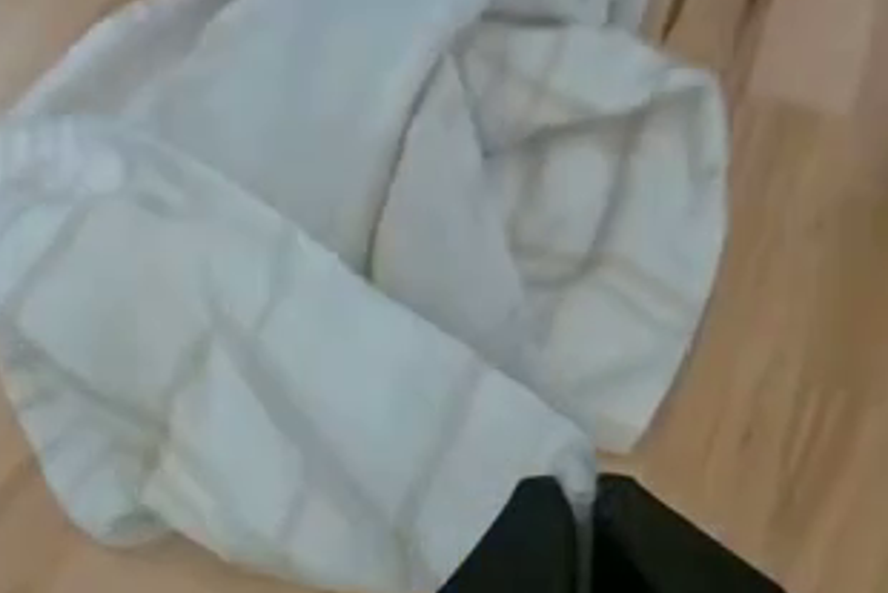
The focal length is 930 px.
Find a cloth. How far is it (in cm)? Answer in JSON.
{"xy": [373, 273], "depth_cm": 37.0}
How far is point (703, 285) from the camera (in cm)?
35.5
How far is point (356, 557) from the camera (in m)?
0.31
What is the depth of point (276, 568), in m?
0.32
